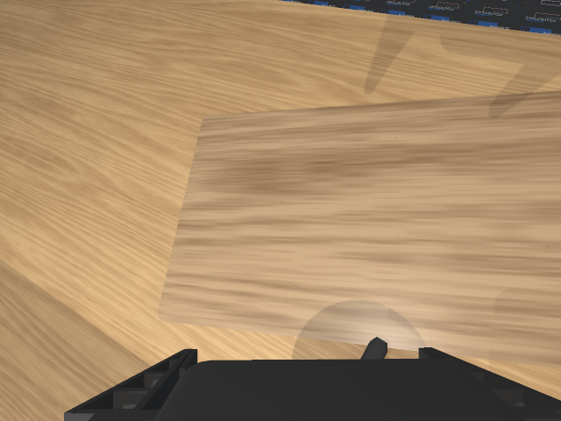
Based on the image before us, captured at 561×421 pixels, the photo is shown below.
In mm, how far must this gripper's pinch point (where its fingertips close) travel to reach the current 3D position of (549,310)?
219

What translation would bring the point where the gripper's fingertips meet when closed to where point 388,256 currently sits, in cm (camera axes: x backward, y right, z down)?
(-16.4, 8.1, -2.0)

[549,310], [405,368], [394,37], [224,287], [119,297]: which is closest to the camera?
[405,368]

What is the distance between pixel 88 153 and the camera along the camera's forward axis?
0.463 meters

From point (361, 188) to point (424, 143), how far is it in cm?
7.2

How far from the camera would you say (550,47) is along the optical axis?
34.5 centimetres

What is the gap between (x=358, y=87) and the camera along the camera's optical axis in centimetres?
38.8

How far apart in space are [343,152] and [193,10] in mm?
322

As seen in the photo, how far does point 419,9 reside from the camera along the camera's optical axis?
149.2 cm

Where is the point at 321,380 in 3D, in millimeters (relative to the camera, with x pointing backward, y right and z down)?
(-76, 8, 35)

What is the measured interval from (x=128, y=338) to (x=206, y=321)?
0.270 feet

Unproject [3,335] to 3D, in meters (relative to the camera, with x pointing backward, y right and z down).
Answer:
(-0.394, -0.295, 0.133)

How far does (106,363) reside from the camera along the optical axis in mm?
350

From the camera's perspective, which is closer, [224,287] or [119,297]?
[224,287]

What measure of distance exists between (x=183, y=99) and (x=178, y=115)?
0.075 ft

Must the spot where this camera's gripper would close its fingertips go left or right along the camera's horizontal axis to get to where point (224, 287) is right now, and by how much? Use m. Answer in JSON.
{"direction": "left", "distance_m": 0.063}

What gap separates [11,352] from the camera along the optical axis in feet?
1.259

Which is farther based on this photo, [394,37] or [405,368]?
[394,37]

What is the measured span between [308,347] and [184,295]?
0.419ft

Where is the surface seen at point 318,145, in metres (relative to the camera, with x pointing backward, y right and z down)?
(-0.374, 0.039, -0.066)

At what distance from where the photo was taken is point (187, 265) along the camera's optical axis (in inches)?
14.32

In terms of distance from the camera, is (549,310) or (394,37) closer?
(549,310)

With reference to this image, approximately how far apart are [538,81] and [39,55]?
666mm

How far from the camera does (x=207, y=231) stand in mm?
372

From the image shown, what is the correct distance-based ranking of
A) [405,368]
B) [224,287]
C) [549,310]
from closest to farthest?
[405,368] → [549,310] → [224,287]

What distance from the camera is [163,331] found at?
34.6 cm

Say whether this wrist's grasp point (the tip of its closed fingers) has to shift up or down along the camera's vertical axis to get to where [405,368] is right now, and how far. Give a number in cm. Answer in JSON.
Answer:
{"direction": "up", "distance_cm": 2.4}
